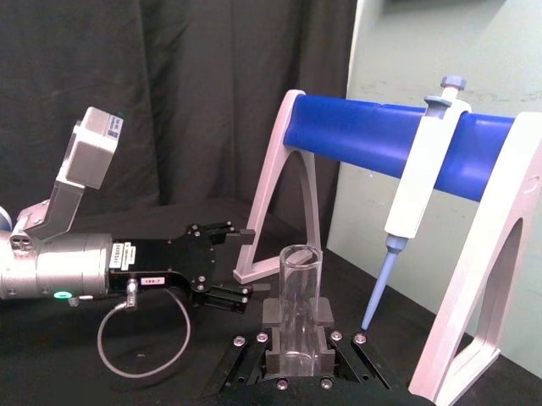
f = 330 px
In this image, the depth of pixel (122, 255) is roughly 12.0 inches.
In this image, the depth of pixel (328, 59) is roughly 31.8 inches.
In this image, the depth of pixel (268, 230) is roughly 26.3 inches.
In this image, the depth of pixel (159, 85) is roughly 26.3 inches.
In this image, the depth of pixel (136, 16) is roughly 23.2 inches.
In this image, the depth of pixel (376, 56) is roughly 31.0 inches.
